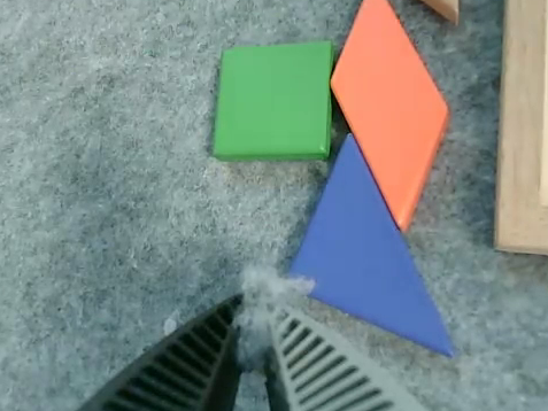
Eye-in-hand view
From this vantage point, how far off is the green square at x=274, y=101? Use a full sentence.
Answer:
Along the camera's viewing axis, the green square at x=274, y=101 is 15.7 cm out.
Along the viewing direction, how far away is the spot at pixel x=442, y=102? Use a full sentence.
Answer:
The z-distance from the camera to the spot at pixel x=442, y=102 is 14.1 cm.
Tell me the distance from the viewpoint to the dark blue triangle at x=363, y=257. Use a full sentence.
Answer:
From the viewpoint of this photo, the dark blue triangle at x=363, y=257 is 13.8 cm away.
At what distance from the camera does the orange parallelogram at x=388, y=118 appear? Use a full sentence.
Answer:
In this image, the depth of the orange parallelogram at x=388, y=118 is roughly 14.4 cm.
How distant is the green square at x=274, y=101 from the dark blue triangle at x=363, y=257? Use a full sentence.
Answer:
A string stretched from the dark blue triangle at x=363, y=257 to the green square at x=274, y=101 would measure 5.5 cm.
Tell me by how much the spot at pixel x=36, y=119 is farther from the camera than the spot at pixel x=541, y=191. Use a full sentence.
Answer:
How much farther the spot at pixel x=36, y=119 is than the spot at pixel x=541, y=191 from the camera: 6.6 cm.
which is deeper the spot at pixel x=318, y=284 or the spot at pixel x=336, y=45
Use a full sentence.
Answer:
Of the pair the spot at pixel x=318, y=284 and the spot at pixel x=336, y=45, the one farther out is the spot at pixel x=336, y=45.
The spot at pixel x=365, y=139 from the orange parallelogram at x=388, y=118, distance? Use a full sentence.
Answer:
In the real scene, the spot at pixel x=365, y=139 and the orange parallelogram at x=388, y=118 are separated by 0.8 cm, point to point.
